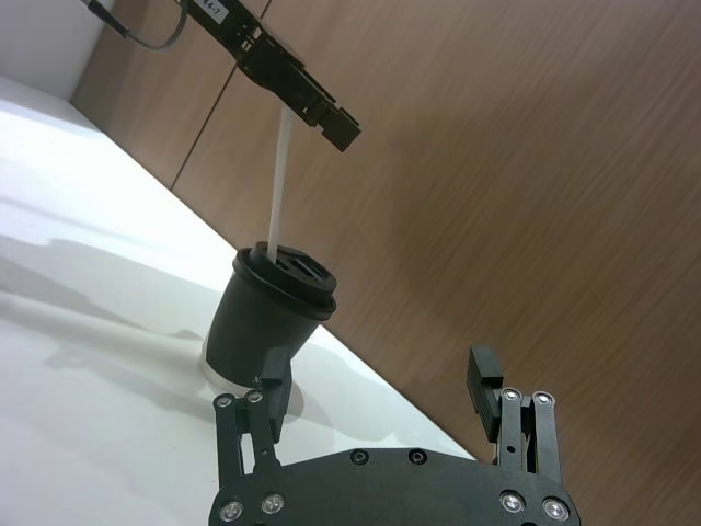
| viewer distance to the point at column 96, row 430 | 237 mm |
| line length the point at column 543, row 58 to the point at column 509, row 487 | 485 mm |
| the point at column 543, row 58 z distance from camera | 466 mm |
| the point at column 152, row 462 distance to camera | 239 mm |
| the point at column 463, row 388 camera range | 486 mm |
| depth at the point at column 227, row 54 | 682 mm |
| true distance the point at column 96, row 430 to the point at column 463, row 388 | 369 mm |
